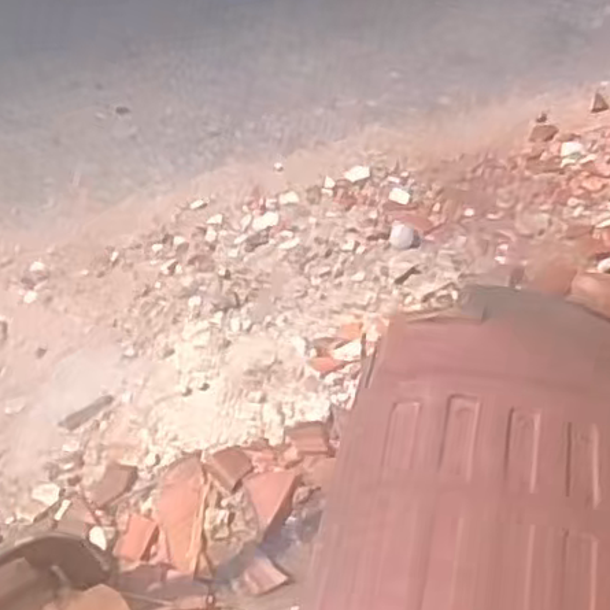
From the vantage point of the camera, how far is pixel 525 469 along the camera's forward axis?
427 mm

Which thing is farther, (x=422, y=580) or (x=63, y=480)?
(x=63, y=480)

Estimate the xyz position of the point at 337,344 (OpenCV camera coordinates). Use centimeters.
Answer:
(7.2, 8.6, 177.7)

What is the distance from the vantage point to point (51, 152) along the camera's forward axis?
262.2 cm

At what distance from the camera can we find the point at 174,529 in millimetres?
1510

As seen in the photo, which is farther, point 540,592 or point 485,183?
point 485,183

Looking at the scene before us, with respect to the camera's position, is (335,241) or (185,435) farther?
(335,241)

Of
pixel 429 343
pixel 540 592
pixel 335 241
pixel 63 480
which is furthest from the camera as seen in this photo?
pixel 335 241

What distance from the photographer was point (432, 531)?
1.352 feet

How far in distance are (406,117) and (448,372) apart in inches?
81.39

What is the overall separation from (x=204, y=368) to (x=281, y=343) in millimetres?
174

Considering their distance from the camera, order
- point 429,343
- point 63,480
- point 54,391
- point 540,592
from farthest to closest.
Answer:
point 54,391 → point 63,480 → point 429,343 → point 540,592

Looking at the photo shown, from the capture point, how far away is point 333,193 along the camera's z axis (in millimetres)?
2254

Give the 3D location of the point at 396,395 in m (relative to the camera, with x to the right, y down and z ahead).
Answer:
(0.053, 0.052, 0.470)

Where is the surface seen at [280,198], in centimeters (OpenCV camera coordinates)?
(-5.9, -27.6, 227.7)

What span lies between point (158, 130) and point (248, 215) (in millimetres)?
474

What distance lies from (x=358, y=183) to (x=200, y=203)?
16.66 inches

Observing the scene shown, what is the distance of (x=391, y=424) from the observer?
46.0cm

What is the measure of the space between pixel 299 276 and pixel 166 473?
64.1 centimetres

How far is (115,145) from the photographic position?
100.42 inches

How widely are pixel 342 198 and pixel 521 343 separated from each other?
5.862 ft

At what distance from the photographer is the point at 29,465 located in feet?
5.60

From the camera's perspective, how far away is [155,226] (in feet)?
7.48
